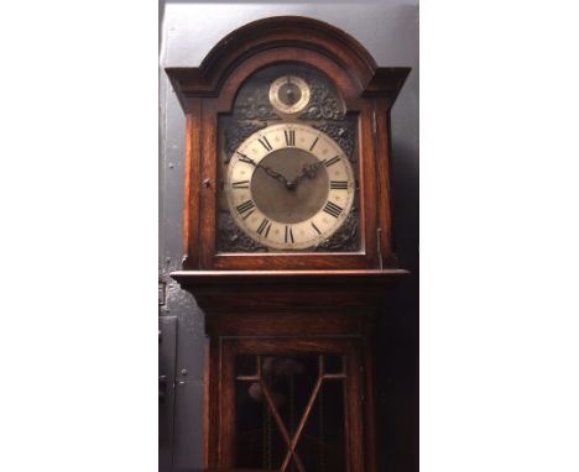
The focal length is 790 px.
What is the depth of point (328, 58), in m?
1.490
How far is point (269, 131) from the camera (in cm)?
148.5
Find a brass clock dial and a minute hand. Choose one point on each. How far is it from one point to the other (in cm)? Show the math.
Brass clock dial: pixel (290, 187), depth ≈ 148.0 cm
Minute hand: pixel (265, 169), depth ≈ 148.2 cm
Difference in the image plane ≈ 5.6 cm
Depth difference = 148.2 − 148.0 = 0.2 cm
Straight-line distance = √(difference in the image plane² + depth difference²) = √(5.6² + 0.2²) = 5.6 cm
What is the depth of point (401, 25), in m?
1.802
